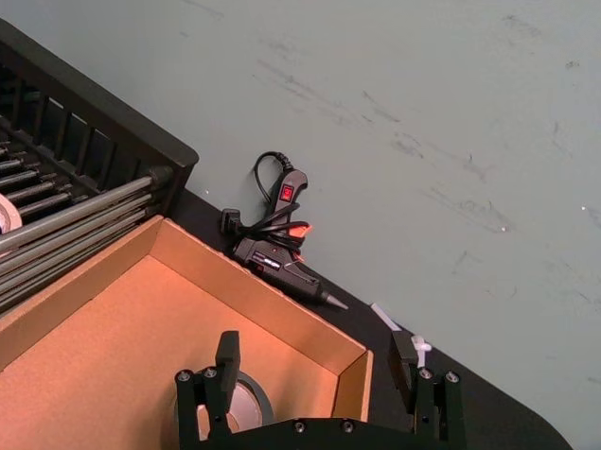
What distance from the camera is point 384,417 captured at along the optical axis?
301mm

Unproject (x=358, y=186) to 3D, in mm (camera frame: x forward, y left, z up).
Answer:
(361, -56, 37)

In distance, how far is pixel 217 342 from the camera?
275 millimetres

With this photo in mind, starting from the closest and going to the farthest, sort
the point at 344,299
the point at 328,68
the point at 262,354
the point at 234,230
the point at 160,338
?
the point at 160,338 → the point at 262,354 → the point at 328,68 → the point at 234,230 → the point at 344,299

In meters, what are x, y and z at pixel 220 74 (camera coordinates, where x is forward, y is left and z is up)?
(0.355, 0.076, 0.144)

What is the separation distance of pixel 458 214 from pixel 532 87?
0.12m

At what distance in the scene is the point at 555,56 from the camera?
28.0 cm

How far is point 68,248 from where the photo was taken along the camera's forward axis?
0.22m

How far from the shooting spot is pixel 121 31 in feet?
1.20

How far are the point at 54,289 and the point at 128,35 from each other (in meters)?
0.28

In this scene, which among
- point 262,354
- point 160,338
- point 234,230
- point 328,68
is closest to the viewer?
point 160,338

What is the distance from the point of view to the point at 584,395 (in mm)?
389

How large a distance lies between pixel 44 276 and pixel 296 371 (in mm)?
186

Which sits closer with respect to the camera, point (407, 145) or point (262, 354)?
point (262, 354)

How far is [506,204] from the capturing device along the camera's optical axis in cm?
33.1

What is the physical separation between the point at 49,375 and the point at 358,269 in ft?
0.92

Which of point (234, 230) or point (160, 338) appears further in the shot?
point (234, 230)

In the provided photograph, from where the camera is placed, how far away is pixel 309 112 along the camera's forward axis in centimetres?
34.6

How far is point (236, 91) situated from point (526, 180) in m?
0.27

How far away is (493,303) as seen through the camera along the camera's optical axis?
0.37 meters

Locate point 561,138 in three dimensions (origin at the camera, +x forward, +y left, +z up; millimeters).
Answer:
(299, -212, 70)

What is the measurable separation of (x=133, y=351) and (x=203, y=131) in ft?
0.75
